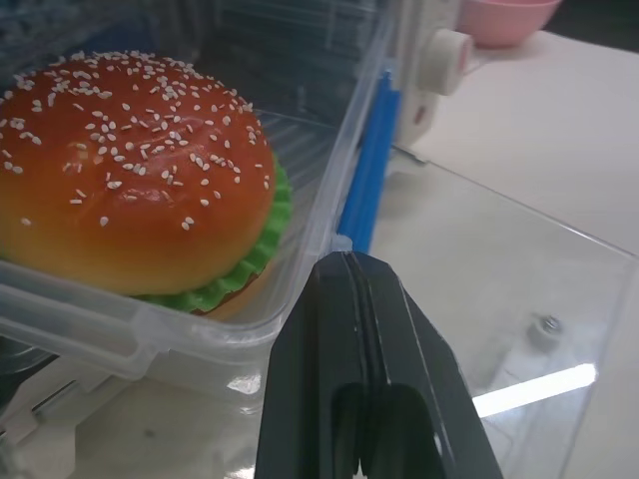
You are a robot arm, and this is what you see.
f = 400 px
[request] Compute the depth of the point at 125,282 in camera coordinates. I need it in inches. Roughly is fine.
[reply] 5 inches
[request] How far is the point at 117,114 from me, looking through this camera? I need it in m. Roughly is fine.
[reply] 0.14 metres
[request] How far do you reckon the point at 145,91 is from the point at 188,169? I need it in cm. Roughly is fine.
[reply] 4 centimetres
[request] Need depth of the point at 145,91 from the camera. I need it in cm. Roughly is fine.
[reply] 15 centimetres
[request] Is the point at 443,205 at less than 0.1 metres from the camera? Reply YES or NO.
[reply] NO
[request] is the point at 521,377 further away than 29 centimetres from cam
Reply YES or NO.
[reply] NO
